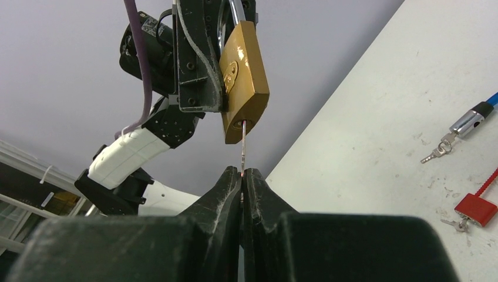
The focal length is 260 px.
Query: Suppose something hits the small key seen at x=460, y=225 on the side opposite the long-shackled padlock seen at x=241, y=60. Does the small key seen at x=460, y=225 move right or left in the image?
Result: left
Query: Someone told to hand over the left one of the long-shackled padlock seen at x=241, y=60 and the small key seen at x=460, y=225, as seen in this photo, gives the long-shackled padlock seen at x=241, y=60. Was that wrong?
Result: no
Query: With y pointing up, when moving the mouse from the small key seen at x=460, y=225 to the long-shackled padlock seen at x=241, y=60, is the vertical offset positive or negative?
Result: positive
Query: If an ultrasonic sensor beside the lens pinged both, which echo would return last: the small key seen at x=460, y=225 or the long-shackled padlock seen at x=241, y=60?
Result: the small key
